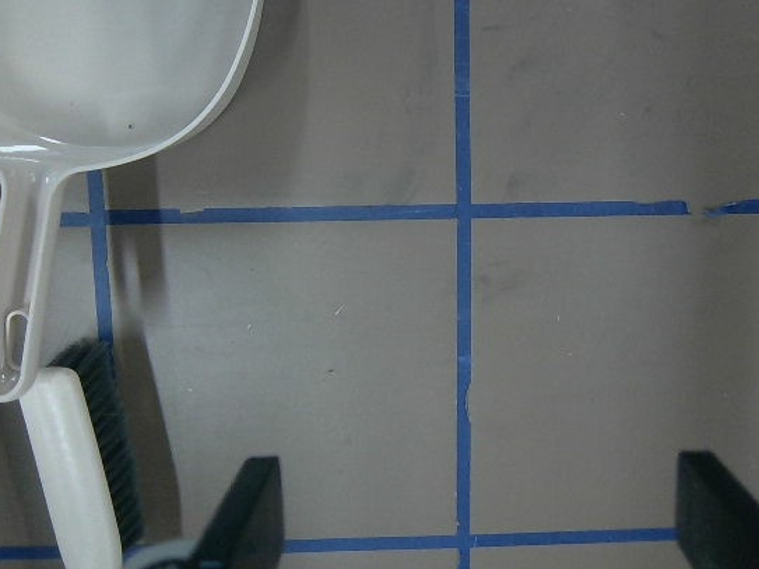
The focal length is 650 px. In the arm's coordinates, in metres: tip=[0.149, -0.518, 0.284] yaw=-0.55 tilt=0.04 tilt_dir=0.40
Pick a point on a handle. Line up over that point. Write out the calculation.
Handle: at (11, 322)
Spot straight below the gripper: (438, 294)
Offset right in the picture ~ -0.242 m
Offset up in the picture ~ 0.003 m
Picture right, in the arm's axes = (cos(yaw), sin(yaw)) = (cos(-0.55), sin(-0.55)) = (0.853, -0.523)
Picture up, in the arm's axes = (-sin(yaw), cos(yaw)) = (0.523, 0.853)
Move = offset right * picture right + offset up * picture up = -0.242 * (0.853, -0.523) + 0.003 * (0.523, 0.853) = (-0.205, 0.129) m
Target = tip + move = (0.149, -0.518) + (-0.205, 0.129) = (-0.056, -0.389) m
Distance to move = sqrt((-0.205)**2 + 0.129**2) = 0.242 m
Lined up before the move (within 0.02 m)? 0.242 >= 0.02, so no
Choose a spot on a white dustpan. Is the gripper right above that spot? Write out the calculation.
White dustpan: at (120, 14)
Spot straight below the gripper: (438, 294)
Offset right in the picture ~ -0.203 m
Offset up in the picture ~ 0.190 m
Picture right, in the arm's axes = (cos(yaw), sin(yaw)) = (cos(-0.55), sin(-0.55)) = (0.853, -0.523)
Picture up, in the arm's axes = (-sin(yaw), cos(yaw)) = (0.523, 0.853)
Move = offset right * picture right + offset up * picture up = -0.203 * (0.853, -0.523) + 0.190 * (0.523, 0.853) = (-0.074, 0.268) m
Target = tip + move = (0.149, -0.518) + (-0.074, 0.268) = (0.075, -0.250) m
Distance to move = sqrt((-0.074)**2 + 0.268**2) = 0.278 m
Lined up (within 0.02 m)? 0.278 >= 0.02, so no
